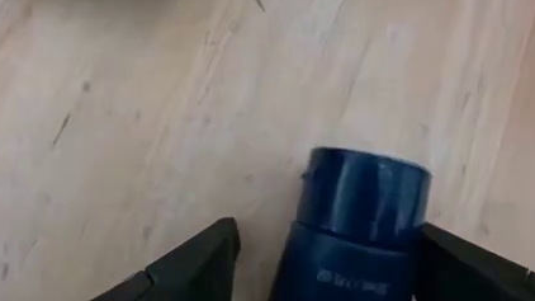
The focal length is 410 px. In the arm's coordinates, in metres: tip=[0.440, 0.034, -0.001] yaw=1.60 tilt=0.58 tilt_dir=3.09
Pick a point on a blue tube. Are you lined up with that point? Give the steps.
Blue tube: at (346, 268)
Going straight down, the gripper lands at: (318, 236)
Error right in the picture ≈ 0.002 m
Error up in the picture ≈ -0.007 m
Picture right, in the arm's axes = (cos(yaw), sin(yaw)) = (cos(1.60), sin(1.60)) = (-0.029, 1.000)
Picture up, in the arm's axes = (-sin(yaw), cos(yaw)) = (-1.000, -0.029)
Move = error right × picture right + error up × picture up = 0.002 × (-0.029, 1.000) + (-0.007) × (-1.000, -0.029) = (0.007, 0.002) m
New position = tip + move = (0.440, 0.034) + (0.007, 0.002) = (0.447, 0.036) m
Length of the move = √(0.007² + 0.002²) = 0.007 m
Lined up (within 0.02 m)? 0.007 < 0.02, so yes
